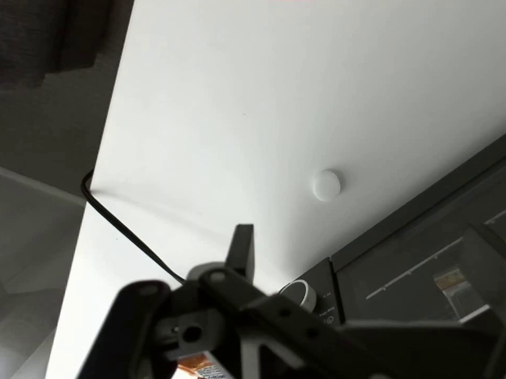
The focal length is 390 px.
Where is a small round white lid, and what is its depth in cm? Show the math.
Pixel: (327, 185)
Endpoints: (326, 169), (326, 201)
Span in the image = 201 − 169 = 32 px
Actual span ≈ 3.2 cm
Depth = focal length × actual span / span in the image = 390 × 3.2 / 32 = 39.0 cm
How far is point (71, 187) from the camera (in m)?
1.306
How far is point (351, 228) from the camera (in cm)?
38.8
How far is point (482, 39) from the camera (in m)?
0.312
